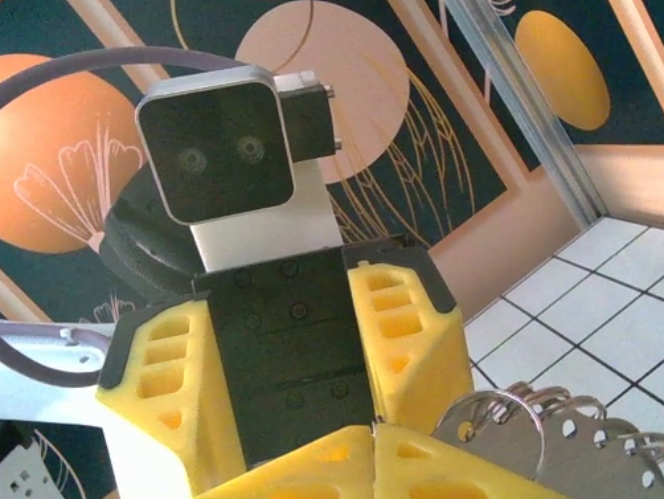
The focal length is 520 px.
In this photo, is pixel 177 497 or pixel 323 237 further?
pixel 323 237

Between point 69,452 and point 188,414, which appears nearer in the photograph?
point 188,414

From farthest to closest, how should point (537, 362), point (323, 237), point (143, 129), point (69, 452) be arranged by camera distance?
point (69, 452), point (537, 362), point (323, 237), point (143, 129)

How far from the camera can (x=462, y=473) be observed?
7.0 cm

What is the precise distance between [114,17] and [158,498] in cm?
73.6

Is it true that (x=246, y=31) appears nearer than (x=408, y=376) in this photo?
No

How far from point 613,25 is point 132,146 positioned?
24.13 inches

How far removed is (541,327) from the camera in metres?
0.65

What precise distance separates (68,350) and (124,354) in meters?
0.23

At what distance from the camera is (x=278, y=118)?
16.2cm

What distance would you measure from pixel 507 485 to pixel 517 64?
30.84 inches

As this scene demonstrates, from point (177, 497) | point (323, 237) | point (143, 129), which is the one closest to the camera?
point (177, 497)

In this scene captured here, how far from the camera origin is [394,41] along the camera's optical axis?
0.75 m

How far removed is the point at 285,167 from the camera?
0.17m

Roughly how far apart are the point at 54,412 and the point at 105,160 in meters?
0.49

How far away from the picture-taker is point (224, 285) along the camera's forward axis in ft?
0.58

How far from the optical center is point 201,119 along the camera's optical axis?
0.521 feet

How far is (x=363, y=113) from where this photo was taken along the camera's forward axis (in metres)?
0.77

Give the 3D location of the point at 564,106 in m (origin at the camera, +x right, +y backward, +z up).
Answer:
(0.329, -0.724, 0.203)

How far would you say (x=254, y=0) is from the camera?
721 mm

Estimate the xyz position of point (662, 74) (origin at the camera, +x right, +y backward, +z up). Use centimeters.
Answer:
(34.1, -52.0, 18.1)

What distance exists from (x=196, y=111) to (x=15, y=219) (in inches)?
27.60

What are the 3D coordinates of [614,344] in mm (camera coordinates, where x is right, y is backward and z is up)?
(304, -541, -103)
